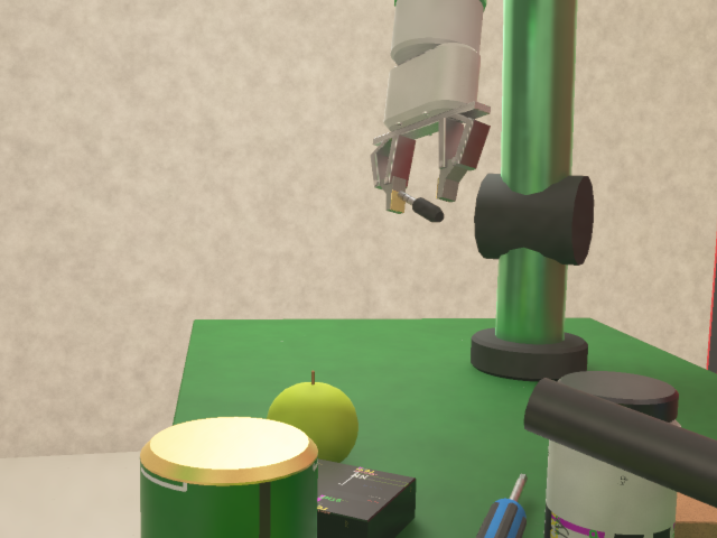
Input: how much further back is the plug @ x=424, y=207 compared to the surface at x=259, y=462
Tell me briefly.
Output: Around 31.3 cm, I think.
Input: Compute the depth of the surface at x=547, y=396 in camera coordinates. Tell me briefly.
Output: Approximately 32.3 cm.
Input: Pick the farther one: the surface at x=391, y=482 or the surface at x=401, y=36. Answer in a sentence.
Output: That's the surface at x=401, y=36.
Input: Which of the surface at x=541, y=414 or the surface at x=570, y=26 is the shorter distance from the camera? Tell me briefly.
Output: the surface at x=541, y=414
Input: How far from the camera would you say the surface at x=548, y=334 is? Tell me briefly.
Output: Around 92.2 cm.
